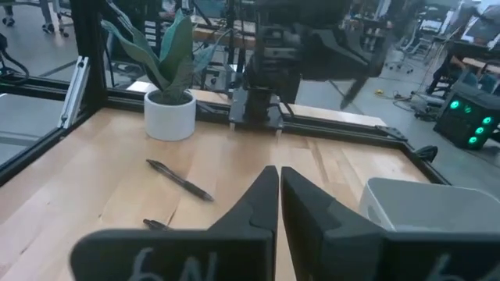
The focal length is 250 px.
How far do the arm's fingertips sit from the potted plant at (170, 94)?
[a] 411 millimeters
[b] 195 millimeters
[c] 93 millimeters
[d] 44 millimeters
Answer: [a] 411 millimeters
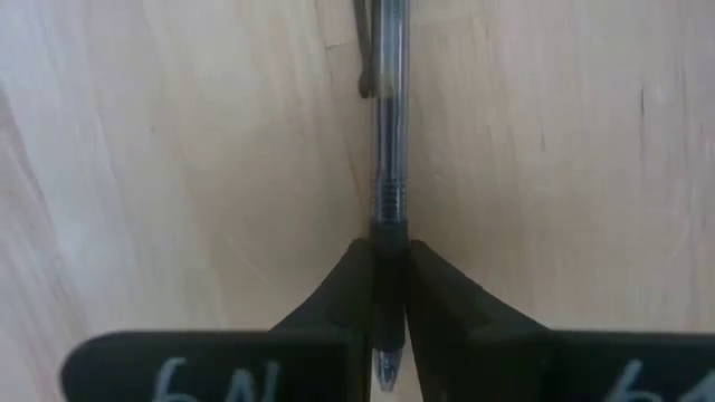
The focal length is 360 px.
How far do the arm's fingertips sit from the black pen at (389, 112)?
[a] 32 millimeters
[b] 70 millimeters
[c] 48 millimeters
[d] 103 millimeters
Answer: [c] 48 millimeters
